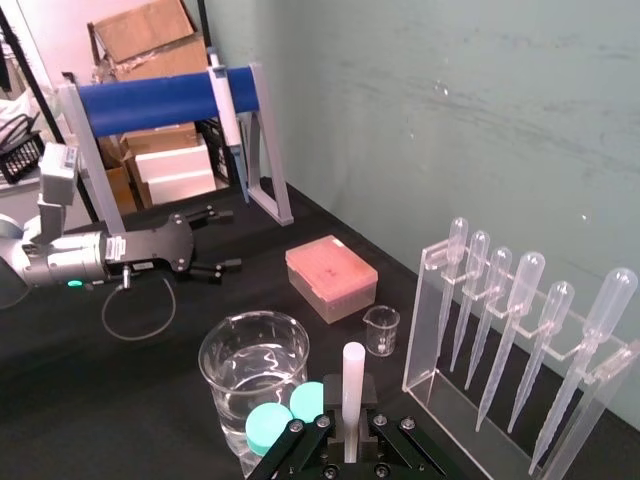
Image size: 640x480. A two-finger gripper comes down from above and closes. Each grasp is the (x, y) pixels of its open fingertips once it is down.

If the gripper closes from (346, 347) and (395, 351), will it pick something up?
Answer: No

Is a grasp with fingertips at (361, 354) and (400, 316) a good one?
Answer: Yes

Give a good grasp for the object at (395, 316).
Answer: [[355, 331], [405, 336]]

